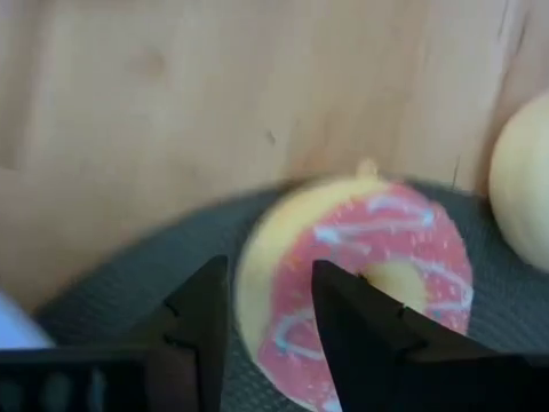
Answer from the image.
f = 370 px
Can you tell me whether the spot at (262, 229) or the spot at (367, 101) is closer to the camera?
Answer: the spot at (262, 229)
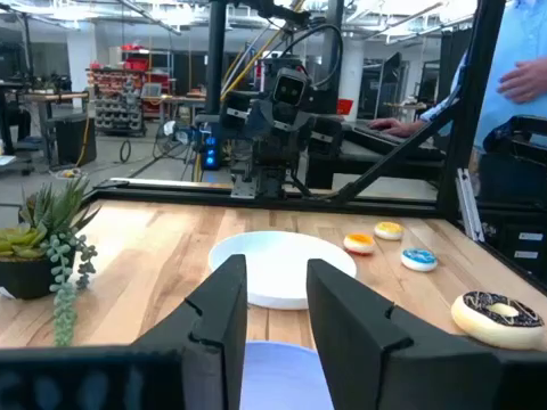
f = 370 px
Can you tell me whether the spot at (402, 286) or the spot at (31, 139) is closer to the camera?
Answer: the spot at (402, 286)
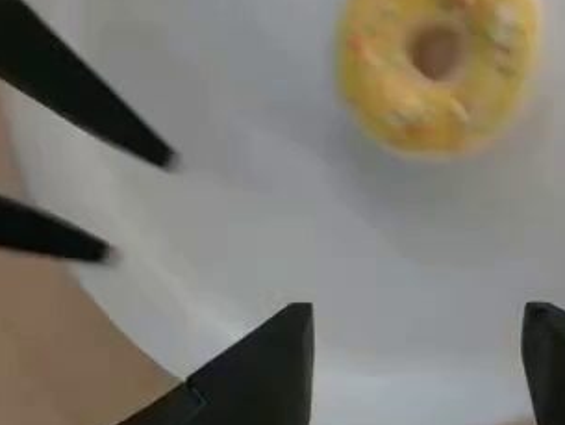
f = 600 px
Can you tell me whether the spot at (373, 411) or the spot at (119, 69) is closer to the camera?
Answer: the spot at (373, 411)
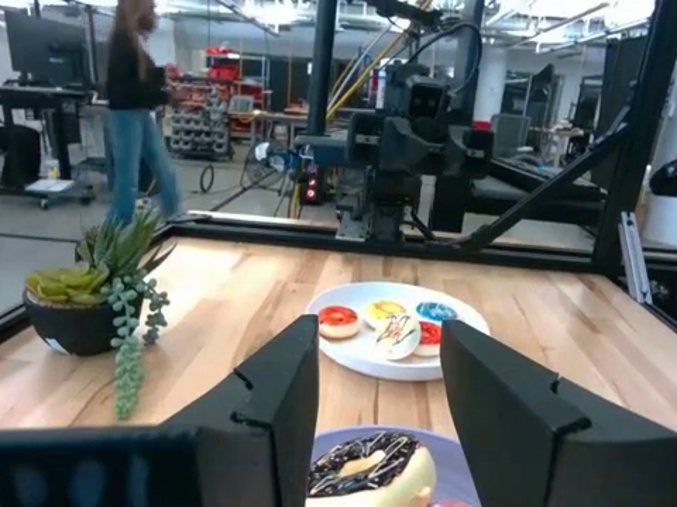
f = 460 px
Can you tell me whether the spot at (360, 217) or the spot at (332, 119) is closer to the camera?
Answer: the spot at (360, 217)
